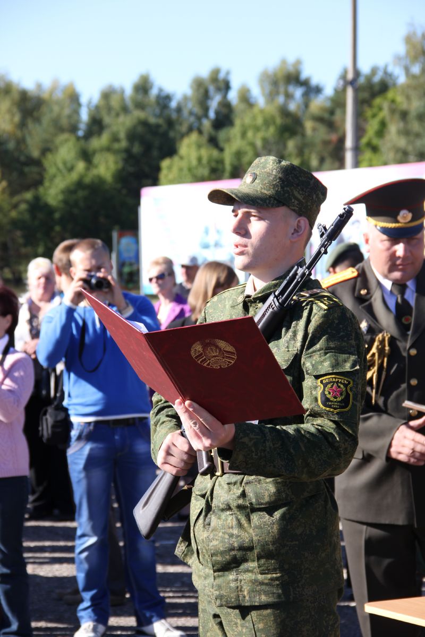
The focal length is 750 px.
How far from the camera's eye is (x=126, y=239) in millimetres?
28219

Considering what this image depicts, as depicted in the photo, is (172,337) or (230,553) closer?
(172,337)

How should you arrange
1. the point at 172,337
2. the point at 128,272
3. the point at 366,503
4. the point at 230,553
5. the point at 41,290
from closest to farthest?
the point at 172,337 < the point at 230,553 < the point at 366,503 < the point at 41,290 < the point at 128,272

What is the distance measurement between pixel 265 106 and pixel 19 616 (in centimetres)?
6833

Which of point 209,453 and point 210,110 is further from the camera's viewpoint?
point 210,110

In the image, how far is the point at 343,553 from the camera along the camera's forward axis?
611 centimetres

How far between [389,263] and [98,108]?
7976 cm

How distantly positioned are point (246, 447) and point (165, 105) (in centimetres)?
8042

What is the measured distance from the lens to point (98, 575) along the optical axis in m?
4.20

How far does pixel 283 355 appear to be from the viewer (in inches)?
85.6

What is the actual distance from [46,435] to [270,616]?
3.10 metres

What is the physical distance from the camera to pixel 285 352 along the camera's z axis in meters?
2.18

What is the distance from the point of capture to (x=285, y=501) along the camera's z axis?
212 centimetres

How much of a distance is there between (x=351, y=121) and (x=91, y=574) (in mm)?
12233

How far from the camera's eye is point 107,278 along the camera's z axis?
4305 millimetres

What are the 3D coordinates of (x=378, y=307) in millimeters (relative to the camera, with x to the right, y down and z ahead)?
(724, -48, 3266)

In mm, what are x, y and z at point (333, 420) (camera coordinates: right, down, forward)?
(331, 279, 2043)

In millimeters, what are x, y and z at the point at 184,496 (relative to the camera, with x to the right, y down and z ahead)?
(-95, 603, 2541)

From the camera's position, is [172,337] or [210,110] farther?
[210,110]

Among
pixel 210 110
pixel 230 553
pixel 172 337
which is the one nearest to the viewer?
pixel 172 337

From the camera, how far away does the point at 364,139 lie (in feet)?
194

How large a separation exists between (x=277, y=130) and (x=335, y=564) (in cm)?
6521

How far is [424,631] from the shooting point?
12.9ft
